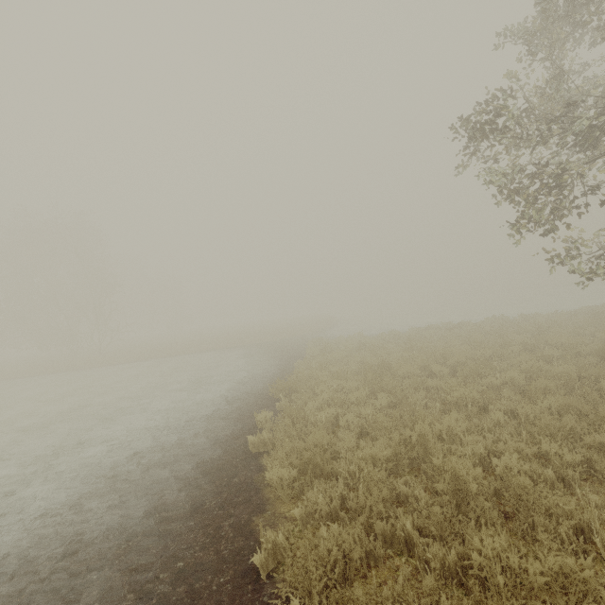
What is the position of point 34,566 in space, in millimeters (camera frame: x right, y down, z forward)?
(-3627, 3576, 4094)

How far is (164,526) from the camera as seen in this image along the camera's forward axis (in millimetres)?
4516

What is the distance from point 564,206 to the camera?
7.15 metres

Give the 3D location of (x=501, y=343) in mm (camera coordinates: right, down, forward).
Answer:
(7719, 1595, 11734)

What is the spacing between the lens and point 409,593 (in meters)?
2.64

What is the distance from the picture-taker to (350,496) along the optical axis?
14.1 ft

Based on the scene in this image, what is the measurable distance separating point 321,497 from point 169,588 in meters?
1.99

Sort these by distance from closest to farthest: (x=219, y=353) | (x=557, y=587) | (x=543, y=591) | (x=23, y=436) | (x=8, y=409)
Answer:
(x=557, y=587), (x=543, y=591), (x=23, y=436), (x=8, y=409), (x=219, y=353)

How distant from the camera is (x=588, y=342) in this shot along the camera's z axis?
11117mm

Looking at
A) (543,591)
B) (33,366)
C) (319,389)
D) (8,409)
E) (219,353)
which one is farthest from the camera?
(33,366)

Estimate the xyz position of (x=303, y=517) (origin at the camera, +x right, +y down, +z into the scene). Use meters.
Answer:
(0.02, 2.89, 4.07)

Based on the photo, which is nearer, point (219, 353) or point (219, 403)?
point (219, 403)

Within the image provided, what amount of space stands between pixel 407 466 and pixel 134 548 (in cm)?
425

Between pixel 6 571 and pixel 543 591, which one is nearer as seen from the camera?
pixel 543 591

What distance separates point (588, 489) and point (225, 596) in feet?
15.9

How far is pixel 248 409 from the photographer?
30.7ft

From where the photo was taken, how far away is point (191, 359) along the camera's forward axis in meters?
22.6

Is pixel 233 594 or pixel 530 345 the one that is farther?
pixel 530 345

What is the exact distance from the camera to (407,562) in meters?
3.36

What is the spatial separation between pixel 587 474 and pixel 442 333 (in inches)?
525
